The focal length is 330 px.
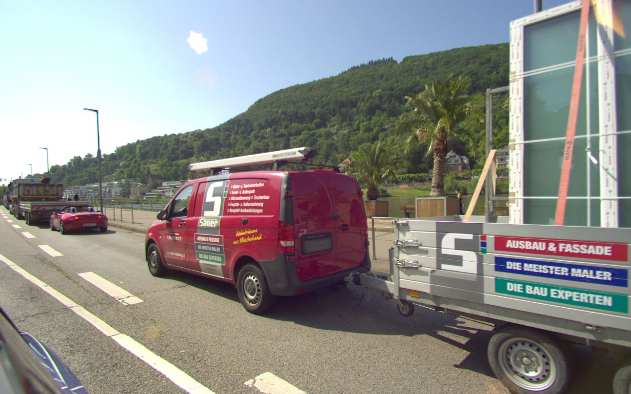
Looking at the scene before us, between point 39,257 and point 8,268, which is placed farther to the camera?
point 39,257

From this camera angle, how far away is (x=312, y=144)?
3.91 meters

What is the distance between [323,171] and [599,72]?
9.01ft

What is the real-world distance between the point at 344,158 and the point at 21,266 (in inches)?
585

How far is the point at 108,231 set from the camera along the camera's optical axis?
15.4 m

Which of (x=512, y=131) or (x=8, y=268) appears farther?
(x=8, y=268)

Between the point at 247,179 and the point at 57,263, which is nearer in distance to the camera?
the point at 247,179

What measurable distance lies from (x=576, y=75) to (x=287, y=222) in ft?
10.2

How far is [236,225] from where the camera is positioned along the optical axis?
4.40 meters

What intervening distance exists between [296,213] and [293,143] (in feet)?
2.80

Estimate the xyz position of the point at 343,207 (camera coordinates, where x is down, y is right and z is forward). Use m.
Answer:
(0.14, 0.41, 4.14)

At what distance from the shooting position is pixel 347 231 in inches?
164

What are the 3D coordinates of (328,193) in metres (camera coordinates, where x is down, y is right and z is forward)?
(-0.03, 0.22, 4.01)

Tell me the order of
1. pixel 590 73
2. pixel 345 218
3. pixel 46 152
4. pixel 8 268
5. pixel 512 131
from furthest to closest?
pixel 46 152, pixel 8 268, pixel 345 218, pixel 512 131, pixel 590 73

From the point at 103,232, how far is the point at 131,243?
506 centimetres

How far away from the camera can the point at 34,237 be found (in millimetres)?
13088

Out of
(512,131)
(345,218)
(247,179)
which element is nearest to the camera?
(512,131)

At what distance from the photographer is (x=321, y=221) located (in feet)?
12.4

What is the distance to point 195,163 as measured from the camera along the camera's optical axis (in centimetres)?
594

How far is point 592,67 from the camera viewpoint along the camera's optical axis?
2898 mm

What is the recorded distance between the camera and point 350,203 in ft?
14.1

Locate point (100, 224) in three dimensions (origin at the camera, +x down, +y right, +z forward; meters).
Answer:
(1.24, -9.50, 14.81)

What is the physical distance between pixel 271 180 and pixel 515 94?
2837mm
